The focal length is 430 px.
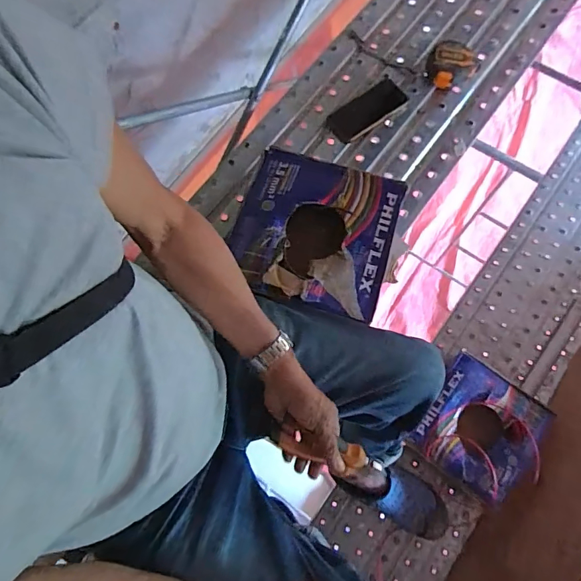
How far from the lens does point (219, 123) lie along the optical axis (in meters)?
1.24

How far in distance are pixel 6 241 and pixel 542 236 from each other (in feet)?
4.36

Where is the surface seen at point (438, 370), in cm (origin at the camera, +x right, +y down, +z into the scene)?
(23.2, 12.5, 66.7)

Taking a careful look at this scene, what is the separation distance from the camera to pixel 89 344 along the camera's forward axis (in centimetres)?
30.5

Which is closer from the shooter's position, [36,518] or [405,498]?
[36,518]

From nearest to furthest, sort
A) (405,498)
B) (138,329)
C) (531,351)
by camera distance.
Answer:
1. (138,329)
2. (405,498)
3. (531,351)

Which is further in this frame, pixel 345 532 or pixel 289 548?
pixel 345 532

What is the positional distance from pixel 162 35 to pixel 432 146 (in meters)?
0.62

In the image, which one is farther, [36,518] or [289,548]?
[289,548]

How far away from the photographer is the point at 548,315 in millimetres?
1149

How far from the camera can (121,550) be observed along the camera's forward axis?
0.49m

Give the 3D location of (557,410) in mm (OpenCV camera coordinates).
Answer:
(643, 290, 1026)

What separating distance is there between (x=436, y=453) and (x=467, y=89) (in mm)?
812

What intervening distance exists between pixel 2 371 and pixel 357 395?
0.49 m

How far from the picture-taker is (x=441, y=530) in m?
0.97

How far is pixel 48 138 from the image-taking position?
0.26 meters

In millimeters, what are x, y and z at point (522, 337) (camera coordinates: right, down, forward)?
(623, 125, 1141)

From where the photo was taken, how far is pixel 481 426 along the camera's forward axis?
1094 mm

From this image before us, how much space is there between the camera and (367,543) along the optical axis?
1.02 meters

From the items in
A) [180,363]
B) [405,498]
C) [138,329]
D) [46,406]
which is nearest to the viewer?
[46,406]

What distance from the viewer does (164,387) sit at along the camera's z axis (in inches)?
15.90

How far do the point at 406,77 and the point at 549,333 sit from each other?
753mm

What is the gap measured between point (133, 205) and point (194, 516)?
408mm
